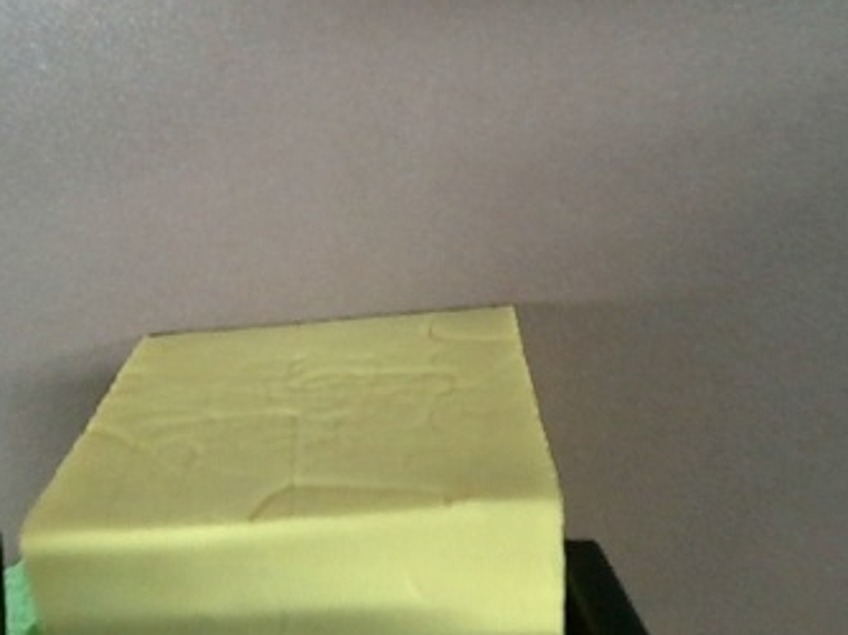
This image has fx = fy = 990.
Operator: At what distance from the camera does the pale yellow block located at (x=293, y=542) appear?
Robot: 0.113 meters
Operator: Tool frame: the pale yellow block located at (x=293, y=542)'s up/down offset from the tool axis?
Robot: up by 0.030 meters
